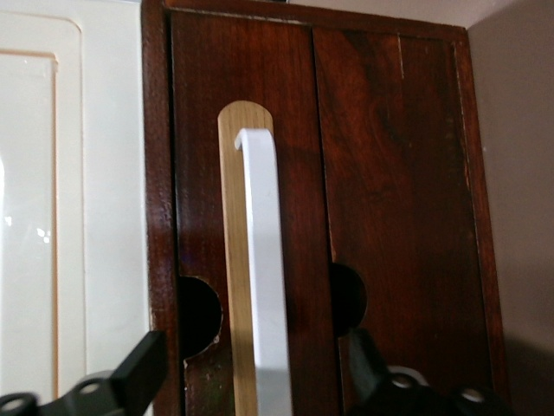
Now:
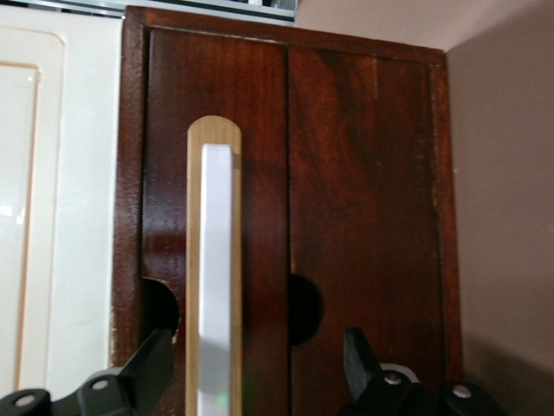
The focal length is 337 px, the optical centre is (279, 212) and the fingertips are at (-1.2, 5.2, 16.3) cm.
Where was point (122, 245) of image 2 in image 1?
[157, 242]
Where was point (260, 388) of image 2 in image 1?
[309, 383]
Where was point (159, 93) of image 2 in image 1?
[184, 79]
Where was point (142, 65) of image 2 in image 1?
[164, 50]
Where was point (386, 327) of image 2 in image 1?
[429, 312]
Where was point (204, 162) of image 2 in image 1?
[245, 150]
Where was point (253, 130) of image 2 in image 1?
[283, 115]
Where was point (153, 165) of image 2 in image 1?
[184, 156]
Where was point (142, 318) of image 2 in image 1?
[181, 318]
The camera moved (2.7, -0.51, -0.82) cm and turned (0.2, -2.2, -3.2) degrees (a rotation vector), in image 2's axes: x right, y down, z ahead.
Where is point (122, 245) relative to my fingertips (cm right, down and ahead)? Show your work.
Match in image 1: (157, 242)
Lens distortion: small
Corrected for the turn = (157, 242) rotated by (-0.2, 2.2, 3.2) degrees = (170, 236)
Shift in x = 170 - 122 = 48 px
Pixels from centre = 170 - 279 = -109 px
Depth = (focal length × move right - pixels from centre × move ahead) / shift = (337 × 2.7 - (-109) × (-0.82)) / 48 = (909.9 - 89.38) / 48 = 820.52 / 48 = 17.1 cm
Right of the camera = (x - centre x) × depth / focal length = (122 - 279) × 17.1 / 337 = -8.0 cm
Down from the camera = (y - centre y) × depth / focal length = (245 - 212) × 17.1 / 337 = 1.7 cm
Offset = (right, down, depth) - fingertips = (-8.0, 1.7, 17.1) - (-1.2, 5.2, 16.3) = (-6.8, -3.5, 0.8) cm
Would the fingertips close on that exact spot? no
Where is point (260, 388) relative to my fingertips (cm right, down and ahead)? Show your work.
Match in image 1: (309, 383)
Lens distortion: small
Corrected for the turn = (309, 383) rotated by (-0.2, 2.2, 3.2) degrees = (312, 387)
Shift in x = 312 - 260 = 52 px
Pixels from centre = 312 - 279 = 33 px
Depth = (focal length × move right - pixels from centre × move ahead) / shift = (337 × 2.7 - 33 × (-0.82)) / 52 = (909.9 - (-27.06)) / 52 = 936.96 / 52 = 18.0 cm
Right of the camera = (x - centre x) × depth / focal length = (260 - 279) × 18.0 / 337 = -1.0 cm
Down from the camera = (y - centre y) × depth / focal length = (388 - 212) × 18.0 / 337 = 9.4 cm
Offset = (right, down, depth) - fingertips = (-1.0, 9.4, 18.0) - (-1.2, 5.2, 16.3) = (0.2, 4.2, 1.7) cm
Would the fingertips close on that exact spot? no
